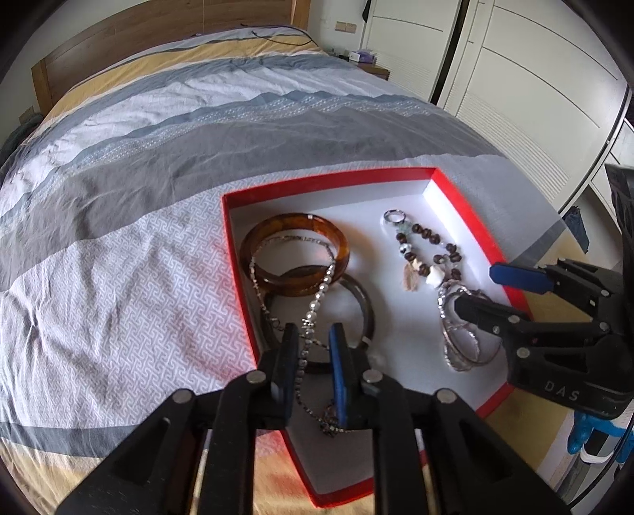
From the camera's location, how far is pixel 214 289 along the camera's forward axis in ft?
0.54

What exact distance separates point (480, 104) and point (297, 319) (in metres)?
1.35

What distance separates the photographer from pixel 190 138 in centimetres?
26.6

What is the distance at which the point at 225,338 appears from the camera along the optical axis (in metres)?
0.15

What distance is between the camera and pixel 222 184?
0.705 ft

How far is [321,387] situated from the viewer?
138mm

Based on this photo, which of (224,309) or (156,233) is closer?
(224,309)

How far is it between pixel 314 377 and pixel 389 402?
0.281 feet

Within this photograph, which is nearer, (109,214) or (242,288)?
(242,288)

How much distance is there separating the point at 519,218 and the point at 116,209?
51.2 centimetres

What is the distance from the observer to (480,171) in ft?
0.98

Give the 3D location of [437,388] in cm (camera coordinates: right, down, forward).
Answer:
(8.8, 8.7, 14.2)

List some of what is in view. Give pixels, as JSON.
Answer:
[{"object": "pearl-and-chain necklace", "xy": [321, 287]}, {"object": "dark bangle", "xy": [366, 309]}, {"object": "wooden headboard", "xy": [118, 35]}, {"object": "amber bangle", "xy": [295, 258]}]

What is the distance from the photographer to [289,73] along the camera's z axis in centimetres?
52.0

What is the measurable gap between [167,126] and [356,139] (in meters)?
0.30

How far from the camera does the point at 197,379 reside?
12.9cm

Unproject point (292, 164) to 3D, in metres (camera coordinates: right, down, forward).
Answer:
(-0.023, -0.107, 0.239)

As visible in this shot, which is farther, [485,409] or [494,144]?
[494,144]
